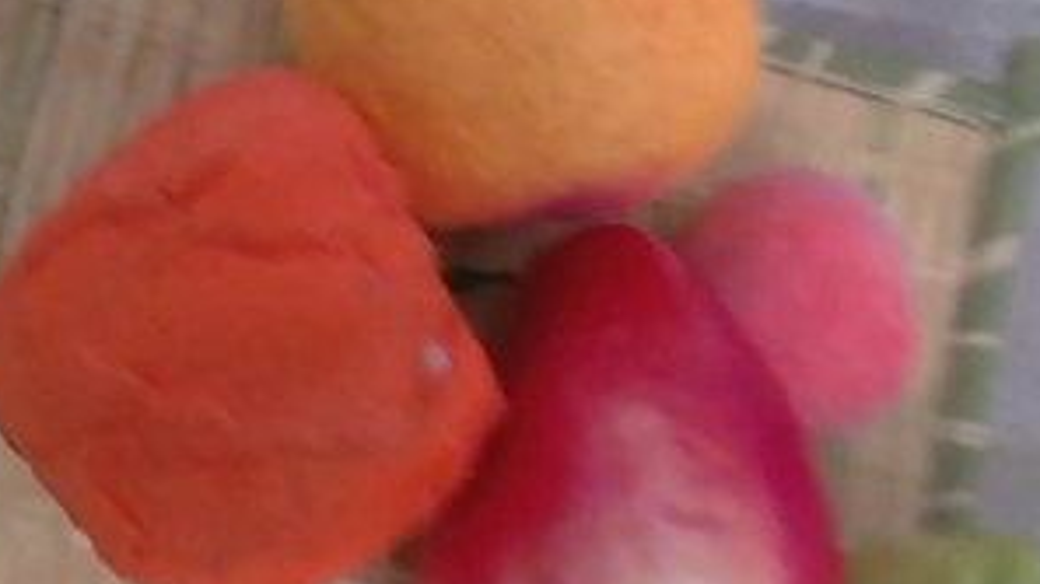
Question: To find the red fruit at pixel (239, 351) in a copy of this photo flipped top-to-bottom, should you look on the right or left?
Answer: left

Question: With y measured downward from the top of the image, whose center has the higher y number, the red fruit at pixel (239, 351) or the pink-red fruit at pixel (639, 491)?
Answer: the pink-red fruit

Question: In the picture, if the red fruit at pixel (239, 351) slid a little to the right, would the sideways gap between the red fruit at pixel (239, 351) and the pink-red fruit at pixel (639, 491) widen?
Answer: no

